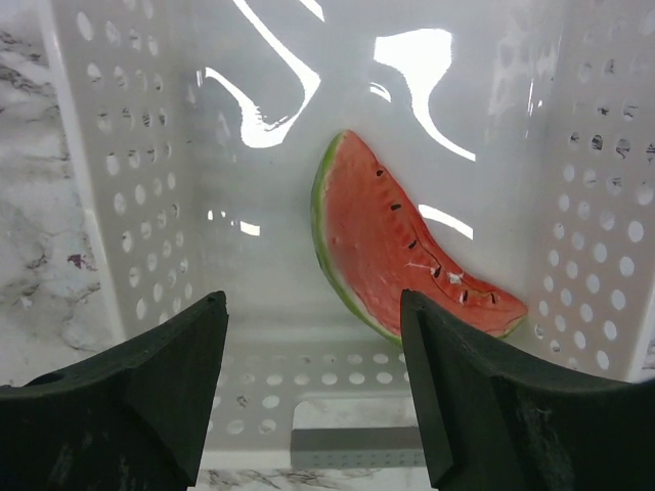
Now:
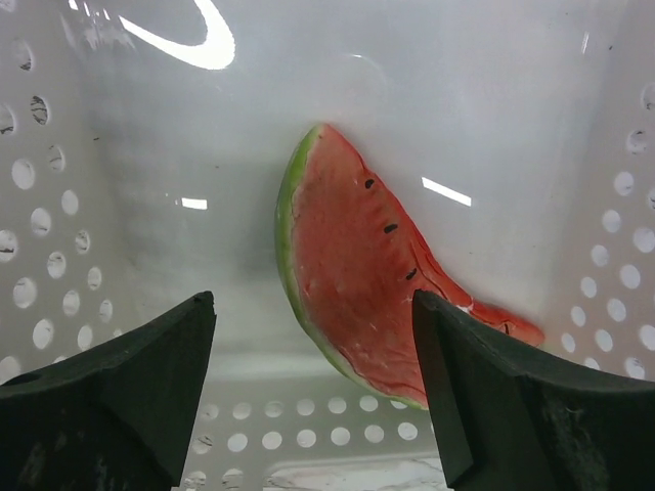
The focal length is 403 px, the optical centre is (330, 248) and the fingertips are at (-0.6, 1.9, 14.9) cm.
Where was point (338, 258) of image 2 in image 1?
[356, 224]
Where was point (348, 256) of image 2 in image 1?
[363, 224]
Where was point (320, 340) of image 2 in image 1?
[342, 284]
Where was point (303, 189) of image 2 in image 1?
[332, 172]
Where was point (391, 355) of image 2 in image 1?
[396, 303]
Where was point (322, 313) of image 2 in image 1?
[344, 263]
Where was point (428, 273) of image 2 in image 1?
[425, 244]
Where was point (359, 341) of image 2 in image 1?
[372, 289]
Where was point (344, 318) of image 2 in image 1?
[360, 270]
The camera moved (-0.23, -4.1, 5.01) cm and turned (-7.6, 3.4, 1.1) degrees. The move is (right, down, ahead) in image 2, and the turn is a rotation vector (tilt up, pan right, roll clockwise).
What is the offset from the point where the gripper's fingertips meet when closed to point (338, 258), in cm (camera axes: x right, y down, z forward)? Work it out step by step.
Match in image 1: (356, 224)
Lens distortion: small
With the camera's turn undone = (356, 224) rotated by (7.6, -3.4, -1.1) degrees = (331, 169)
Shift in y = 169 - 258 = -89 px
Pixels from centre = 169 - 248 = -79 px
Depth = (focal length * move down - pixels from centre * move ahead) / shift = (403 * (-4.1) - (-79) * 5.01) / (-89) = (-1652.3 - (-395.79)) / (-89) = -1256.51 / (-89) = 14.1 cm
Right of the camera = (x - centre x) * depth / focal length = (338 - 330) * 14.1 / 403 = 0.3 cm
Down from the camera = (y - centre y) * depth / focal length = (258 - 248) * 14.1 / 403 = 0.3 cm
Offset = (right, down, depth) - fingertips = (0.3, 0.3, 14.1) - (-0.6, 1.9, 14.9) = (0.9, -1.6, -0.8) cm
Would the fingertips close on that exact spot? maybe
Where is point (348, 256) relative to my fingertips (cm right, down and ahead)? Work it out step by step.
Match in image 1: (363, 224)
Lens distortion: small
With the camera's turn undone = (363, 224) rotated by (7.6, -3.4, -1.1) degrees = (338, 169)
Shift in y = 169 - 256 = -87 px
Pixels from centre = 169 - 248 = -79 px
Depth = (focal length * move down - pixels from centre * move ahead) / shift = (403 * (-4.1) - (-79) * 5.01) / (-87) = (-1652.3 - (-395.79)) / (-87) = -1256.51 / (-87) = 14.4 cm
Right of the camera = (x - centre x) * depth / focal length = (348 - 330) * 14.4 / 403 = 0.6 cm
Down from the camera = (y - centre y) * depth / focal length = (256 - 248) * 14.4 / 403 = 0.3 cm
Offset = (right, down, depth) - fingertips = (0.6, 0.3, 14.4) - (-0.6, 1.9, 14.9) = (1.2, -1.6, -0.5) cm
Would the fingertips close on that exact spot? maybe
